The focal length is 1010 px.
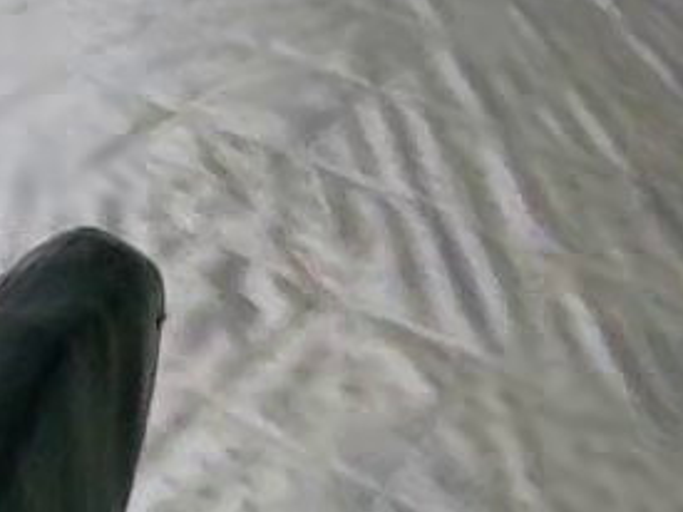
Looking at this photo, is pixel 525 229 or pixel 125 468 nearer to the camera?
pixel 125 468

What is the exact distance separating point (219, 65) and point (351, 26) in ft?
0.363

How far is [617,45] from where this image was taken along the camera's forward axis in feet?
2.457

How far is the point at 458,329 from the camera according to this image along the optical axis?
532 mm

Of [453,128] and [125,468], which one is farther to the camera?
[453,128]

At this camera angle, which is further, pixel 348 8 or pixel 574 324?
pixel 348 8

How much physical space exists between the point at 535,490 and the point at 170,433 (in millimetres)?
173

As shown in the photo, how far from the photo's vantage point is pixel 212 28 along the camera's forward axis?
2.514 ft

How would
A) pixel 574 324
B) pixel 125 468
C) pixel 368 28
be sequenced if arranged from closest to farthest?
pixel 125 468 → pixel 574 324 → pixel 368 28

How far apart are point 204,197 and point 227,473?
204mm

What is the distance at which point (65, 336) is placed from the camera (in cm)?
7.7

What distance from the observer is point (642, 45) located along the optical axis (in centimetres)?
74.9

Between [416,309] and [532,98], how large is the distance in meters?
0.226

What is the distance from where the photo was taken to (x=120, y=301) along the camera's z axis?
0.295 ft

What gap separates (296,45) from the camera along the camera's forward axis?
0.747 m

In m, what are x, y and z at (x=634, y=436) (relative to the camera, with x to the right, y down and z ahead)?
(0.140, 0.086, 0.478)

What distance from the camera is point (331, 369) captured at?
1.684 ft

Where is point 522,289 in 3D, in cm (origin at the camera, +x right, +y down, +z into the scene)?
(10.0, 1.9, 55.4)

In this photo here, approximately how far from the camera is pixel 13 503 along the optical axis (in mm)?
66

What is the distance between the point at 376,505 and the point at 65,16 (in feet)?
1.627

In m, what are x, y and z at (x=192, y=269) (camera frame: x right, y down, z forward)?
(-0.083, 0.008, 0.569)

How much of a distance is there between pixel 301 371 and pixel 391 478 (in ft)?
0.255

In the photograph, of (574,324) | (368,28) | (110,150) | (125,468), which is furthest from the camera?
(368,28)
